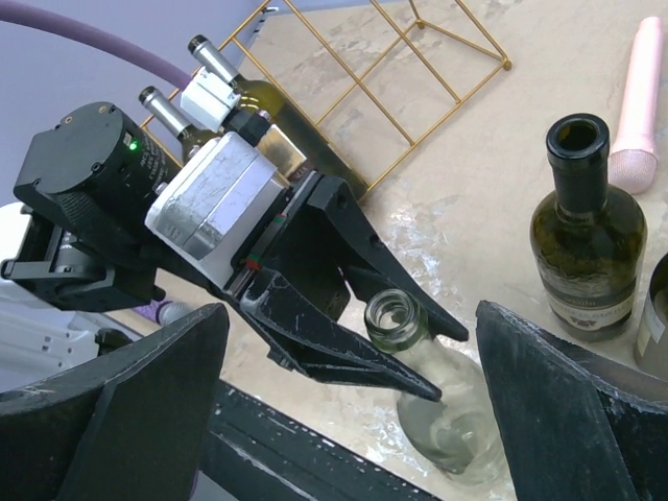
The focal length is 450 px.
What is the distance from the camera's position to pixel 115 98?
846 mm

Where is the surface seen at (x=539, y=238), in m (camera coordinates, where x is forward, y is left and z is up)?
(0.311, -0.144, 0.008)

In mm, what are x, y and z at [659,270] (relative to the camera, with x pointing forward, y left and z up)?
(277, -207, -13)

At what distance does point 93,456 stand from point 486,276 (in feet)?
1.631

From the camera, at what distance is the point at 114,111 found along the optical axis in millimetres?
225

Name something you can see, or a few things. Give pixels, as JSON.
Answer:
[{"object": "bottle", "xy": [429, 419]}]

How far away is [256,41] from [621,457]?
104.7 centimetres

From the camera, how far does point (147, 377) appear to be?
0.089m

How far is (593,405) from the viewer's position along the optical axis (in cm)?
7.8

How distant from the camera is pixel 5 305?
476mm

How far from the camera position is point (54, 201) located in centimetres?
21.8

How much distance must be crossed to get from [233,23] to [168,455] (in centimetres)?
107.3

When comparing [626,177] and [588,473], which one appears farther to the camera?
[626,177]

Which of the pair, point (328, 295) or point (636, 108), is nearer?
point (328, 295)

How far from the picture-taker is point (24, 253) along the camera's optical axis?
29.0 centimetres

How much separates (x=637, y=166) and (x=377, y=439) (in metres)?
0.398

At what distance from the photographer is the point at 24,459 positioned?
0.055m

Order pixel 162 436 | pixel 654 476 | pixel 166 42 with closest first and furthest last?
1. pixel 654 476
2. pixel 162 436
3. pixel 166 42
